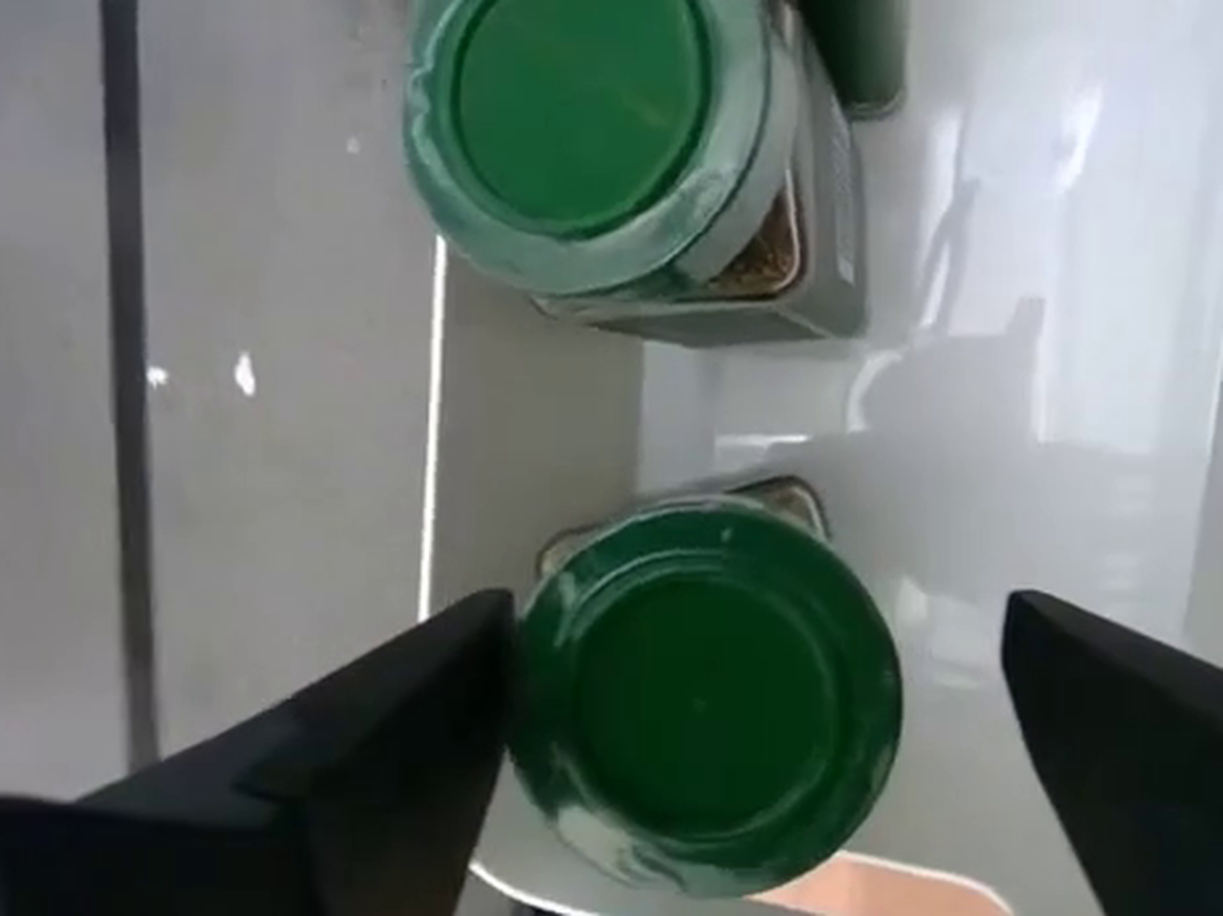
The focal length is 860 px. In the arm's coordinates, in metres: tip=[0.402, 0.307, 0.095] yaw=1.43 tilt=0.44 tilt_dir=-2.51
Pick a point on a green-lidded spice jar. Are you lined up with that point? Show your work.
Green-lidded spice jar: pixel (705, 694)
Where the gripper would land: (769, 635)
Offset right in the picture ~ -0.002 m
Offset up in the picture ~ -0.003 m
Picture right, in the arm's axes = (cos(yaw), sin(yaw)) = (cos(1.43), sin(1.43)) = (0.140, 0.990)
Picture up, in the arm's axes = (-sin(yaw), cos(yaw)) = (-0.990, 0.140)
Move = offset right * picture right + offset up * picture up = -0.002 * (0.140, 0.990) + (-0.003) * (-0.990, 0.140) = (0.003, -0.002) m
New position = tip + move = (0.402, 0.307) + (0.003, -0.002) = (0.405, 0.305) m
Distance to move = sqrt(0.003**2 + (-0.002)**2) = 0.004 m
Lined up (within 0.02 m)? 0.004 < 0.02, so yes
